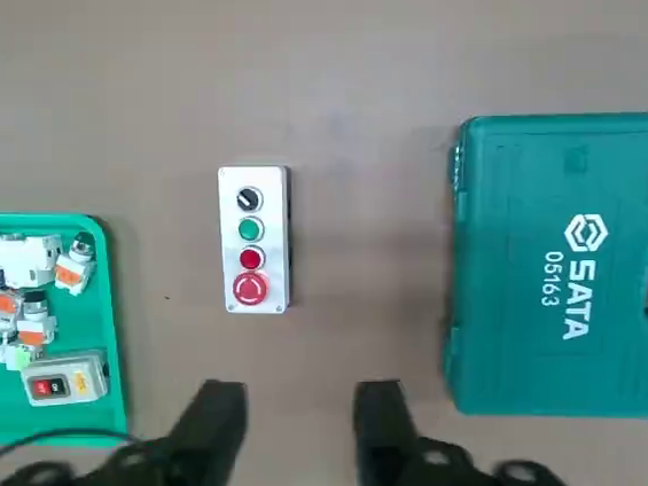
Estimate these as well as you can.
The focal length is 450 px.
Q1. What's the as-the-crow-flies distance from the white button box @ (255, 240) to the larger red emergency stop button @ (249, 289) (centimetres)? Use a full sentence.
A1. The Euclidean distance from the white button box @ (255, 240) to the larger red emergency stop button @ (249, 289) measures 6cm.

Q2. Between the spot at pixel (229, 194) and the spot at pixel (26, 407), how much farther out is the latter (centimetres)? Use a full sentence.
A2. The additional distance from the camera to the spot at pixel (26, 407), beyond the spot at pixel (229, 194), is 15cm.

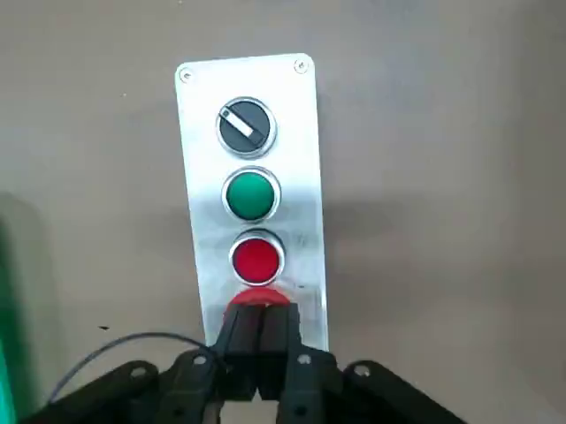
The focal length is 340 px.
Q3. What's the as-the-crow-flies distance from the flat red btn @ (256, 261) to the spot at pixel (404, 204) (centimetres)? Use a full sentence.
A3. The Euclidean distance from the flat red btn @ (256, 261) to the spot at pixel (404, 204) measures 13cm.

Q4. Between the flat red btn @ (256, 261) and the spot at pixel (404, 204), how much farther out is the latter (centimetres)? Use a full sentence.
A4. The additional distance from the camera to the spot at pixel (404, 204), beyond the flat red btn @ (256, 261), is 7cm.

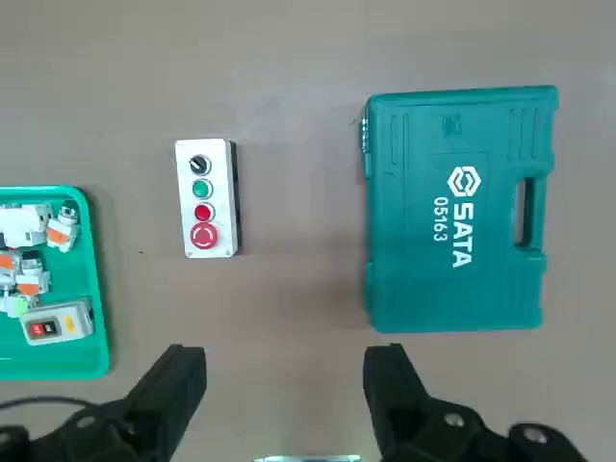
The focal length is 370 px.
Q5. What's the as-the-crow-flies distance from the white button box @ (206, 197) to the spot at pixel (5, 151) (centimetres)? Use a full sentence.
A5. The Euclidean distance from the white button box @ (206, 197) to the spot at pixel (5, 151) measures 36cm.

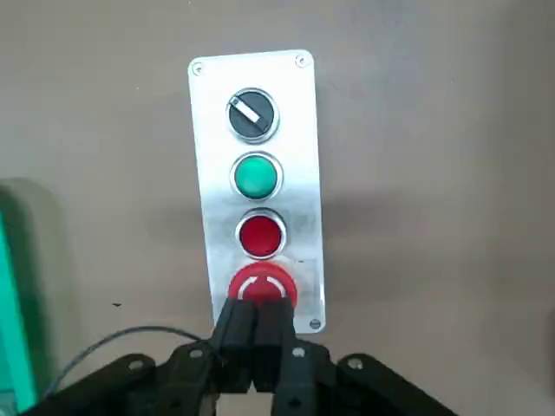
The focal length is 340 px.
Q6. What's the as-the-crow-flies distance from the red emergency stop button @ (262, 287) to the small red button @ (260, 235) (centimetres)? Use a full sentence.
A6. The Euclidean distance from the red emergency stop button @ (262, 287) to the small red button @ (260, 235) measures 3cm.

